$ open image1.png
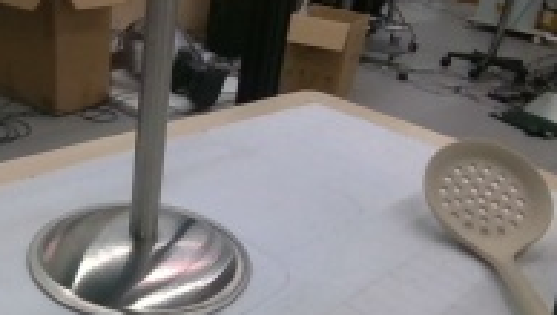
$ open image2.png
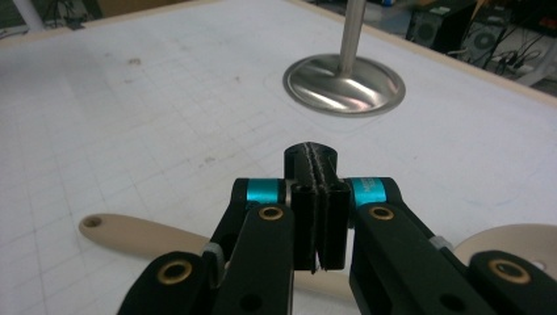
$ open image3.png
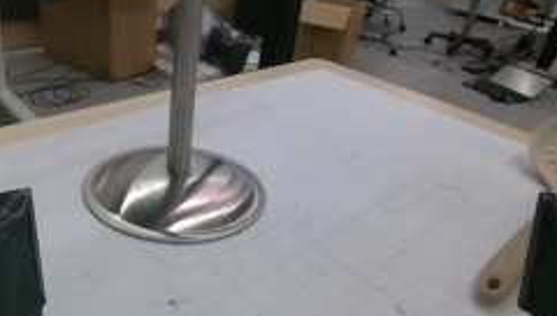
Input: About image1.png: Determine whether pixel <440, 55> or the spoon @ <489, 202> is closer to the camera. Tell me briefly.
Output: The spoon @ <489, 202> sits closer.
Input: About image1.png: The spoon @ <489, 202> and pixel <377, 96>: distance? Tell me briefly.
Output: ~9.0 feet
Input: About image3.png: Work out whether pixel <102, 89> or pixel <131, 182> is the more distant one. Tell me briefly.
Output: Pixel <102, 89> is further away.
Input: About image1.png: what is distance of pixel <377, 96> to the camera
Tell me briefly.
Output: Its depth is about 10.6 feet.
